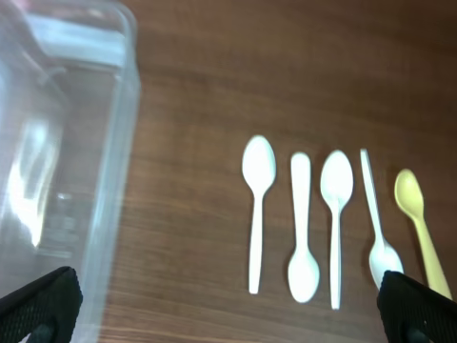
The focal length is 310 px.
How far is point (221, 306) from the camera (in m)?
0.311
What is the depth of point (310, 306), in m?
0.322
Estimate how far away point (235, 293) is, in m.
0.315
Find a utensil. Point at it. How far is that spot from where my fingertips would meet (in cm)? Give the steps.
Where the fingertips would meet: pixel (227, 284), depth ≈ 9.5 cm
Utensil: pixel (336, 177), depth ≈ 33.7 cm
Ahead = object depth − fingertip depth = 33.7 − 9.5 = 24.2 cm
Right of the fingertips ≈ 11.8 cm
Down from the fingertips ≈ -2.7 cm
Distance = √(ahead² + right² + down²) = √(24.2² + 11.8² + (-2.7)²) = 27.1 cm
